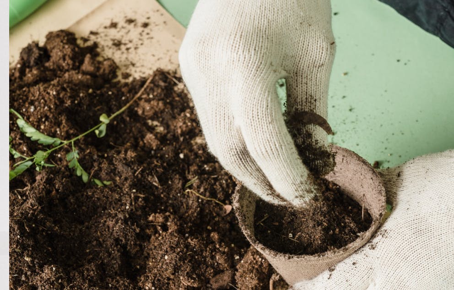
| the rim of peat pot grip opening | 7.4 centimetres |
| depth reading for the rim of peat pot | 35.6 centimetres |
